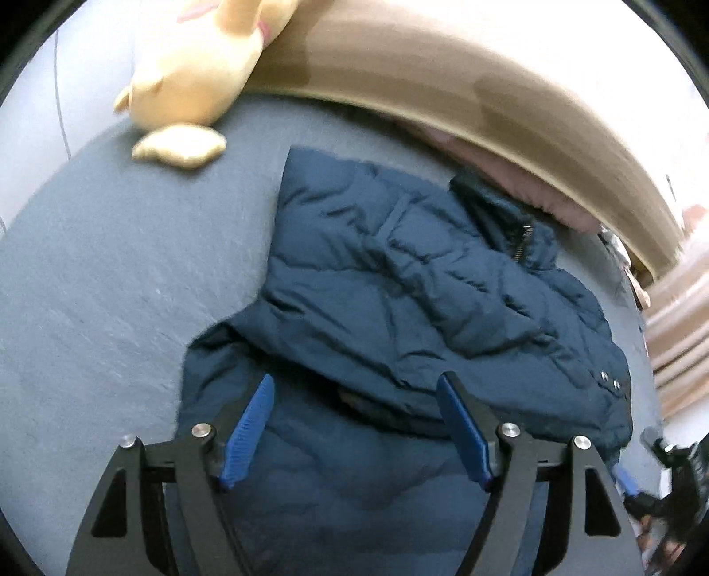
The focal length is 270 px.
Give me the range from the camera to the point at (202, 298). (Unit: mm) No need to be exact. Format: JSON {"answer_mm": 162}
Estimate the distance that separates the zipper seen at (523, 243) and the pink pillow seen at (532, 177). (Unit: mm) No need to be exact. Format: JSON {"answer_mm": 271}
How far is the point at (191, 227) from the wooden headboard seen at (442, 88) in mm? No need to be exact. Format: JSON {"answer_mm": 394}
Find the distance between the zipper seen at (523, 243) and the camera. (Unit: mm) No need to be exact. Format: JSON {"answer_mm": 249}
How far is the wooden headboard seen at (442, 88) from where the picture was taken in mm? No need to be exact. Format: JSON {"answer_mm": 302}
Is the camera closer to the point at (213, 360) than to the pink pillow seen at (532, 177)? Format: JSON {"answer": true}
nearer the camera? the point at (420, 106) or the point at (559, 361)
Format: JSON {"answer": "point at (559, 361)"}
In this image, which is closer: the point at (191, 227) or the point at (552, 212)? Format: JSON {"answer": "point at (191, 227)"}
